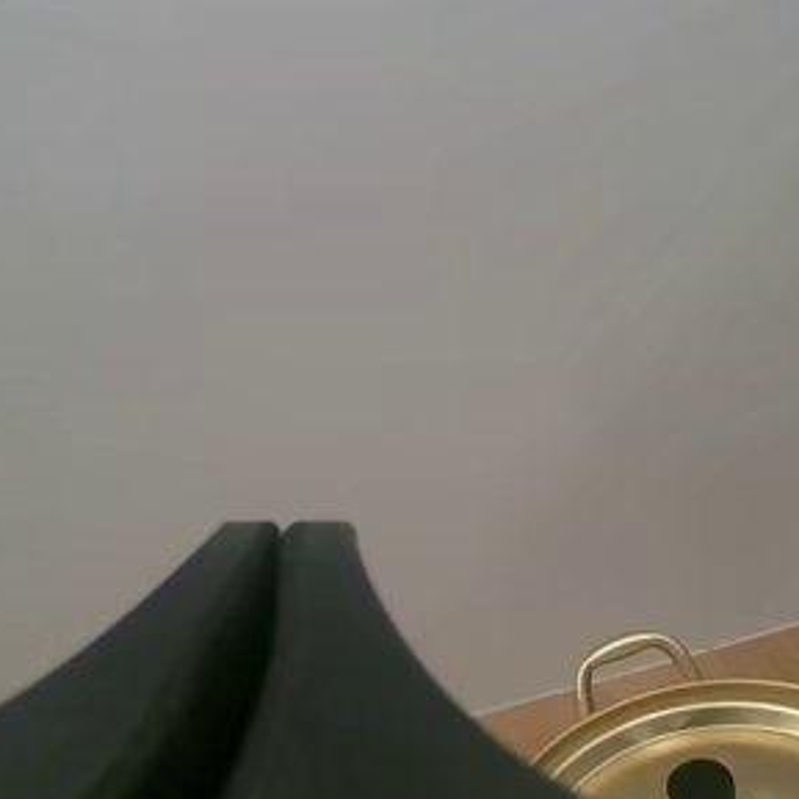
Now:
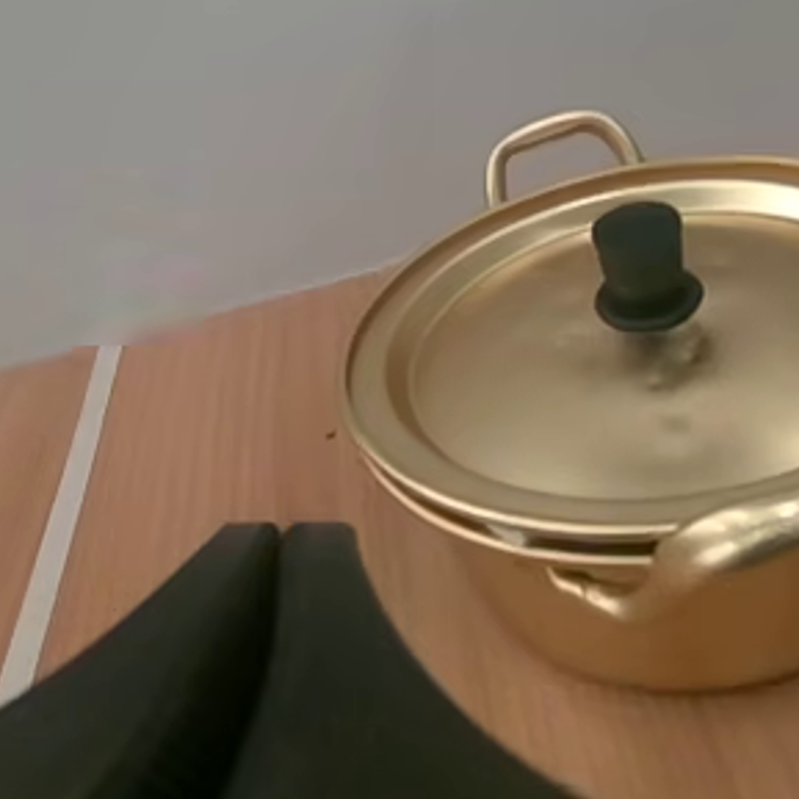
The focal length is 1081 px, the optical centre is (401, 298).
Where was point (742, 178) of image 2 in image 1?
[777, 701]
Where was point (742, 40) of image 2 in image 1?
[773, 527]
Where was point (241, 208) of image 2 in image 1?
hidden
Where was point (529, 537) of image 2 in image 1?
out of view
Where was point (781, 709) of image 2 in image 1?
out of view
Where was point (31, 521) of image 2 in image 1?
out of view
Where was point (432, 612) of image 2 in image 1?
out of view
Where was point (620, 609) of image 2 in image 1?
out of view
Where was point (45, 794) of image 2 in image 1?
on the gripper
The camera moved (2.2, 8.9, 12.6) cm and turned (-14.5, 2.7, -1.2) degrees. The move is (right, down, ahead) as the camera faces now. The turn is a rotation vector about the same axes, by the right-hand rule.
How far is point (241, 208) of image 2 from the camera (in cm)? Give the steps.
Same point in image 1: hidden, so can't triangulate
Depth ≈ 48.2 cm
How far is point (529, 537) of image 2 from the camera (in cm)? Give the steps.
Same point in image 1: out of view, so can't triangulate
Depth ≈ 23.2 cm
